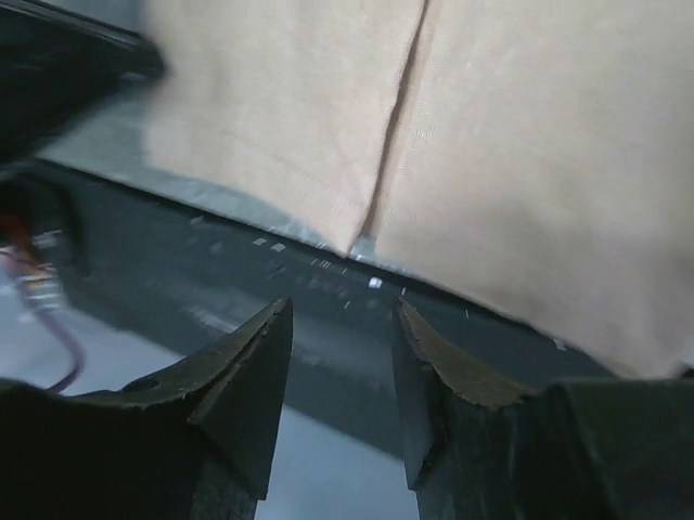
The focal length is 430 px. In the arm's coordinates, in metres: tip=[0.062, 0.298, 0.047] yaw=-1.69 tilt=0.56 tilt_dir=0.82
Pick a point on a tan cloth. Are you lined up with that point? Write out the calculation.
Tan cloth: pixel (273, 105)
Spot straight below the gripper: (390, 253)
Offset right in the picture ≈ -0.053 m
Offset up in the picture ≈ 0.056 m
Picture right, in the arm's axes = (cos(yaw), sin(yaw)) = (cos(-1.69), sin(-1.69)) = (-0.119, -0.993)
Picture up, in the arm's axes = (-sin(yaw), cos(yaw)) = (0.993, -0.119)
Move = offset right × picture right + offset up × picture up = -0.053 × (-0.119, -0.993) + 0.056 × (0.993, -0.119) = (0.062, 0.046) m
New position = tip + move = (0.062, 0.298) + (0.062, 0.046) = (0.124, 0.344) m
Distance to move = √(0.062² + 0.046²) = 0.077 m
Lined up (within 0.02 m)? 0.077 ≥ 0.02, so no
